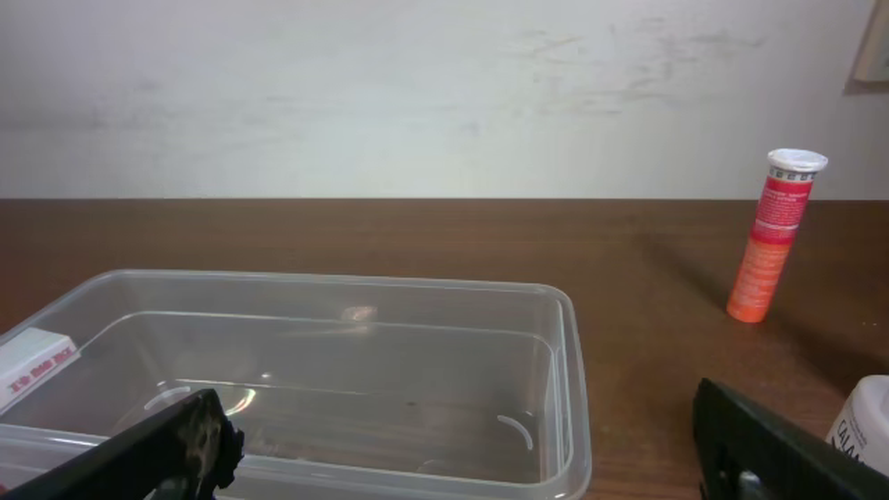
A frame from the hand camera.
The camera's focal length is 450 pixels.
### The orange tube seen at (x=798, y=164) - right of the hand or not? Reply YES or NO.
YES

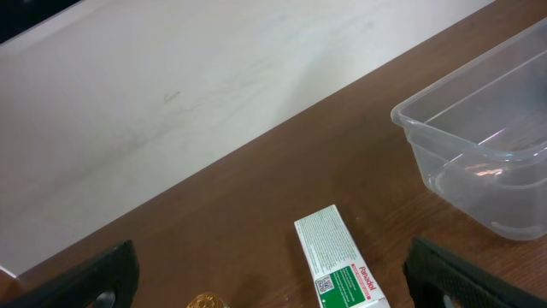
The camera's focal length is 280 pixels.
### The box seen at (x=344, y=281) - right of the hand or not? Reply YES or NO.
YES

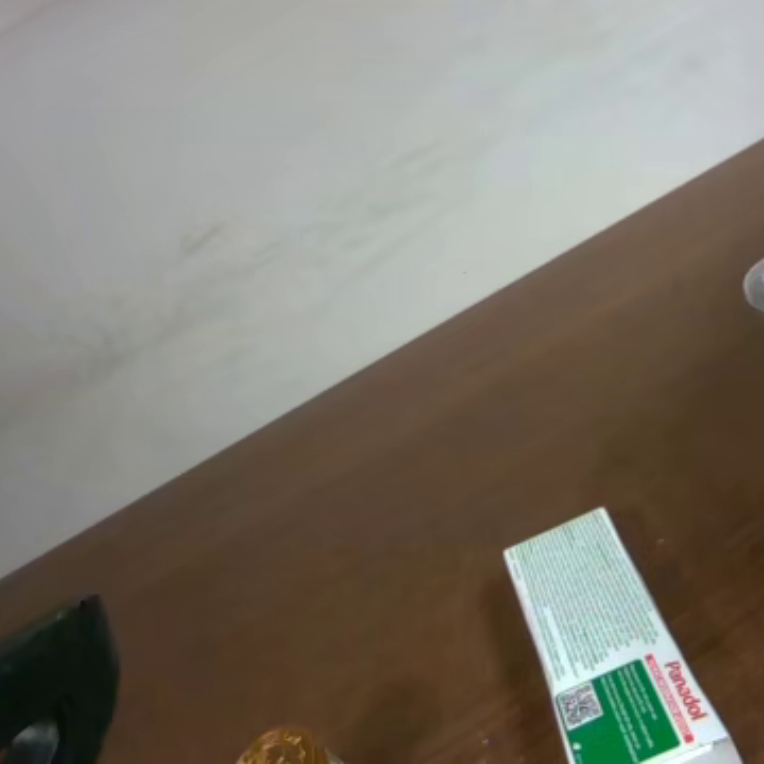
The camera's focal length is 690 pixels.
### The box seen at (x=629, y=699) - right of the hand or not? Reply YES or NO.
YES

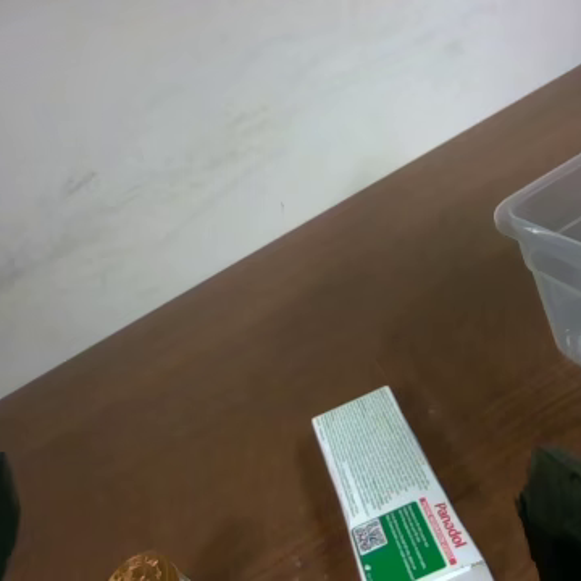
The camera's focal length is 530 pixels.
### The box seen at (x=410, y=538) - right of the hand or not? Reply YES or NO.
YES

